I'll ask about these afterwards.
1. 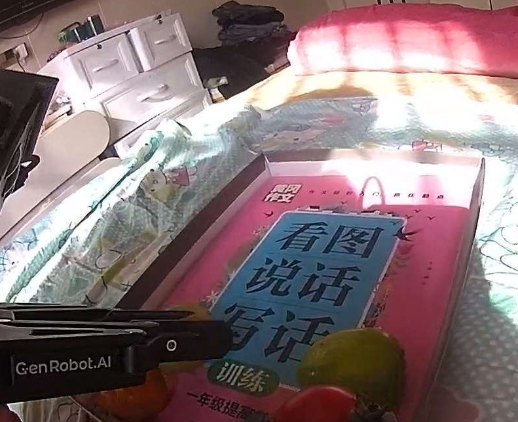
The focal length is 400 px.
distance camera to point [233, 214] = 387 mm
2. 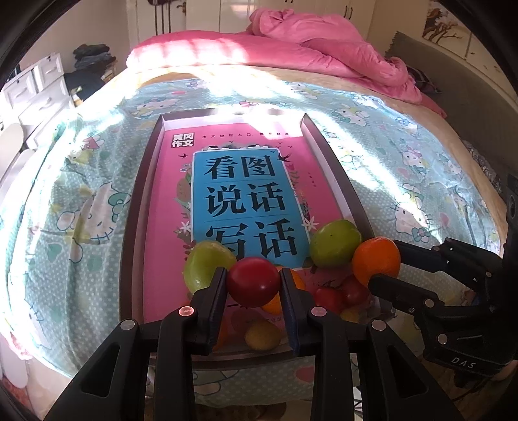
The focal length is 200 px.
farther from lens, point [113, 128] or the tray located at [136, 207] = point [113, 128]
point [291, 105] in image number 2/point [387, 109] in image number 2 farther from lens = point [387, 109] in image number 2
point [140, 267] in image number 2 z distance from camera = 157 mm
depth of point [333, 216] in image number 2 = 210 mm
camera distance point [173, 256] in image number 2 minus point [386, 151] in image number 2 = -150 mm
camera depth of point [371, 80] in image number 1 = 732 mm
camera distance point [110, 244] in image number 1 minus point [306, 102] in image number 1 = -210 mm
